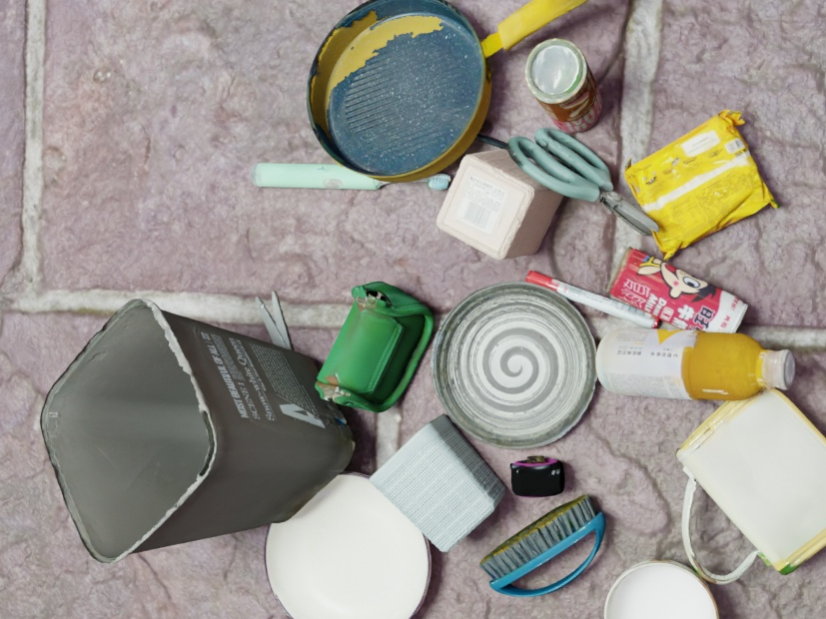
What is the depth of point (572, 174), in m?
0.882
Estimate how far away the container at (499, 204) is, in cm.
91.3
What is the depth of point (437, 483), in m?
0.916
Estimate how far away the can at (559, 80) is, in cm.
88.3
